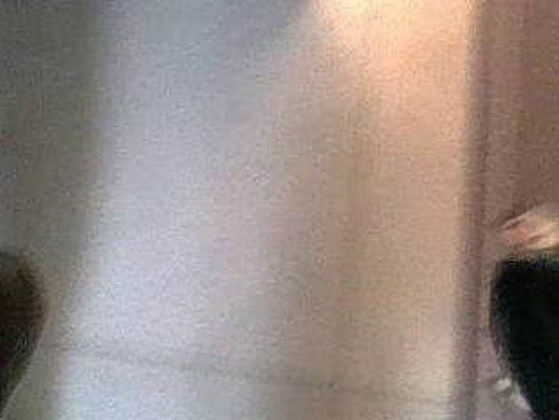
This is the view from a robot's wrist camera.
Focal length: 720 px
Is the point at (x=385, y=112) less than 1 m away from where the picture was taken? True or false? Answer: true
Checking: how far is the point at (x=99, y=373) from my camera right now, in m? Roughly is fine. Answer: approx. 0.66 m
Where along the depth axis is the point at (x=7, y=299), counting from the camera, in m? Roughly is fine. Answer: approx. 0.09 m
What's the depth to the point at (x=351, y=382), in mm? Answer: approx. 694 mm
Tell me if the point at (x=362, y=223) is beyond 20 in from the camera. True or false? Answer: true
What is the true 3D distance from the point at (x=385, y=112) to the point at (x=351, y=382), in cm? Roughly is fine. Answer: approx. 28 cm
